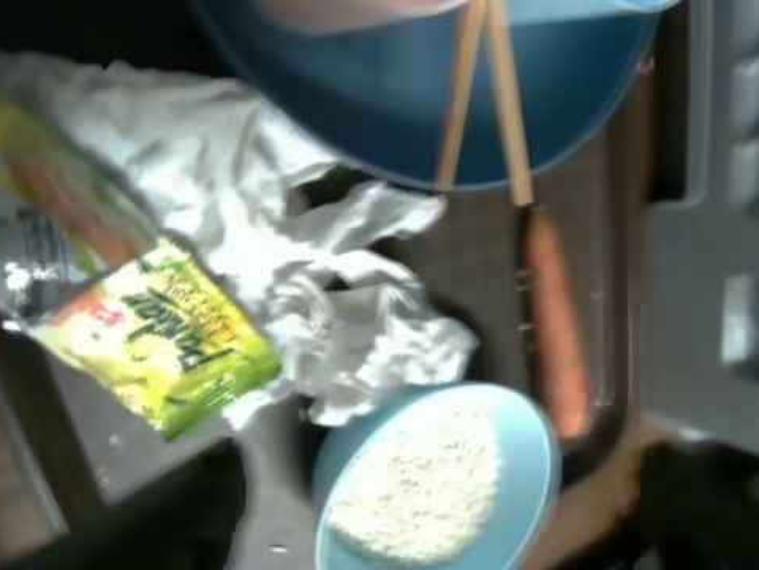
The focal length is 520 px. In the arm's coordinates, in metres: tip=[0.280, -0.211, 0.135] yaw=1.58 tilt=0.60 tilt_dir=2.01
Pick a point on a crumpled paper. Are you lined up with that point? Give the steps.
Crumpled paper: at (328, 301)
Where the gripper would land if lowered straight down: (271, 312)
Offset right in the image ≈ 0.021 m
Offset up in the image ≈ 0.003 m
Image right, in the arm's axes = (cos(yaw), sin(yaw)) = (cos(1.58), sin(1.58)) = (-0.009, 1.000)
Image up, in the arm's axes = (-sin(yaw), cos(yaw)) = (-1.000, -0.009)
Move = offset right · image right + offset up · image up = 0.021 · (-0.009, 1.000) + 0.003 · (-1.000, -0.009) = (-0.003, 0.021) m
New position = tip + move = (0.280, -0.211) + (-0.003, 0.021) = (0.277, -0.190) m
Distance to move = √((-0.003)² + 0.021²) = 0.021 m
Lined up (within 0.02 m)? 0.021 ≥ 0.02, so no
